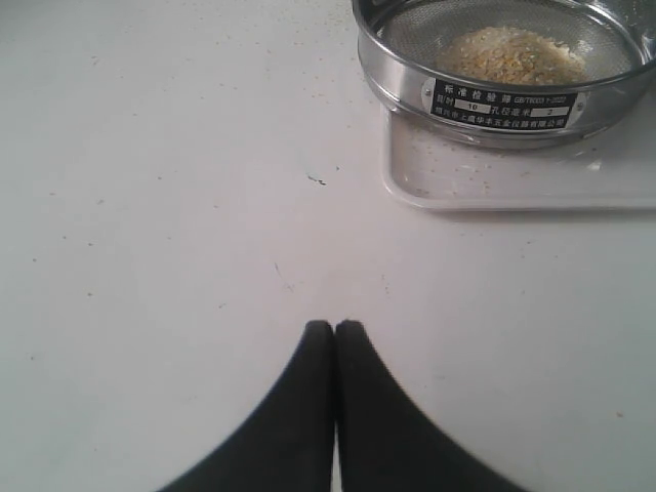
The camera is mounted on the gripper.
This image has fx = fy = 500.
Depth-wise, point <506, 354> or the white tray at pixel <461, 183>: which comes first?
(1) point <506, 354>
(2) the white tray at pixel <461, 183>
(1)

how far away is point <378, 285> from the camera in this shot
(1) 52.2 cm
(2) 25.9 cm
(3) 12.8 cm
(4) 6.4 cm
(2)

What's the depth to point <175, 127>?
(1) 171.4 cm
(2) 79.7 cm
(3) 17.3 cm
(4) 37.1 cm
(4)

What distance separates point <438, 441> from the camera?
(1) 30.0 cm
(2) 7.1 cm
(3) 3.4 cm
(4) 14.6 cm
(2)

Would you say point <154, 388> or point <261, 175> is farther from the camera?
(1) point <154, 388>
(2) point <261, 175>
(2)

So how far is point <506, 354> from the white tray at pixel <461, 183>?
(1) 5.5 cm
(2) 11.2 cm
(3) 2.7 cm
(2)

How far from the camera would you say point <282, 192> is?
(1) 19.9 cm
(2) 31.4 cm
(2)

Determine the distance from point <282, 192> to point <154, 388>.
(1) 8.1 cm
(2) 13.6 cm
(2)

